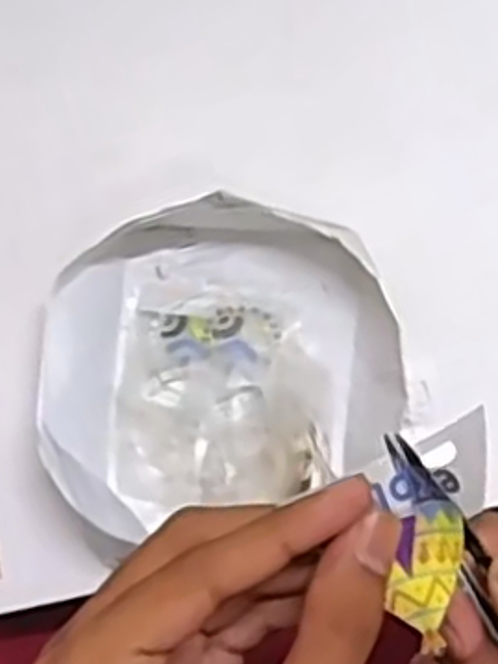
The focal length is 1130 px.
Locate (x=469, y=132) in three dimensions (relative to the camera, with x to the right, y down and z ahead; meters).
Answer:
(0.119, -0.108, 0.615)

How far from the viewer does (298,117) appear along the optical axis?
63.0 centimetres

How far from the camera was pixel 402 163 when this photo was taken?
614 mm

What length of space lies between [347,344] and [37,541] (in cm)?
18.7

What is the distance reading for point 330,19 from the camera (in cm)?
64.3

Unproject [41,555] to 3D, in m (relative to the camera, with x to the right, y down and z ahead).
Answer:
(-0.106, 0.115, 0.578)

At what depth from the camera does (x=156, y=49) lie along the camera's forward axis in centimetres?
65.6

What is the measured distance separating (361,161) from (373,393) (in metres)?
0.131

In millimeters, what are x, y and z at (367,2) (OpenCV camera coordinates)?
(67, -181, 642)

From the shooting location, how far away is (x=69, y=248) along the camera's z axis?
63.0cm

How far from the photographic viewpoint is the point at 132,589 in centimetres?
28.9

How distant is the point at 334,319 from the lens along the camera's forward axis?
58.3 cm

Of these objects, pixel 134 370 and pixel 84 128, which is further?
pixel 84 128

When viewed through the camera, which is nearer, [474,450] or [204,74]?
[474,450]

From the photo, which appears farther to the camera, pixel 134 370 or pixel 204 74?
pixel 204 74

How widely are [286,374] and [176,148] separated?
151mm

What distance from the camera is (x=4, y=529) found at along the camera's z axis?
0.582 meters

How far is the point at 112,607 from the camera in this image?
28.7 cm

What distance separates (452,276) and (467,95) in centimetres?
10.5

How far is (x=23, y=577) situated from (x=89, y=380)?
107 millimetres

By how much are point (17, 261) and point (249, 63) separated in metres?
0.168
